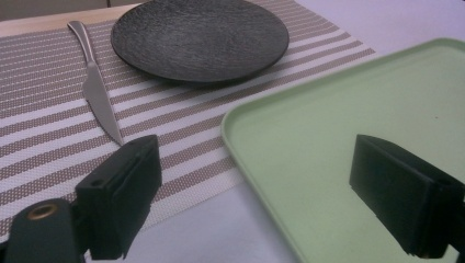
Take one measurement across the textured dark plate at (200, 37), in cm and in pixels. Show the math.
True span ≈ 19.9 cm
Opposite edges: (111, 42), (288, 42)
Span in pixels = 288 − 111 = 177 px
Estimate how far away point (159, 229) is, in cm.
15.8
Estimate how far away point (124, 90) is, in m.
0.241
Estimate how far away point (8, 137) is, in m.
0.195
